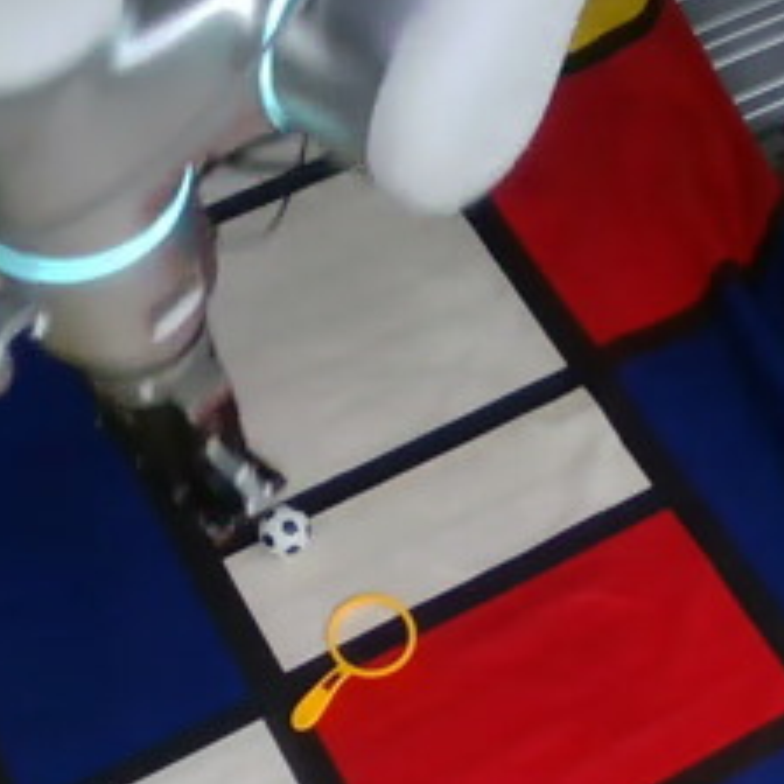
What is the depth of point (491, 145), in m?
0.646
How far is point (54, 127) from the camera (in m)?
0.616
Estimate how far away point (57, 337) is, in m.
0.745
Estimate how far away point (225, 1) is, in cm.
61.9
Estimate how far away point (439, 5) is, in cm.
60.3
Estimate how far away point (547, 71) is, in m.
0.646
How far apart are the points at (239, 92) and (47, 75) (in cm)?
8.7
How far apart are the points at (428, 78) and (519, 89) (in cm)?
4.7
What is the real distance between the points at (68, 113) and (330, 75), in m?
0.101
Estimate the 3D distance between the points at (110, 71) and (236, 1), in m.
0.056
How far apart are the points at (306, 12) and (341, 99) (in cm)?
3.6
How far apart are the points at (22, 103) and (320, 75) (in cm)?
11.2
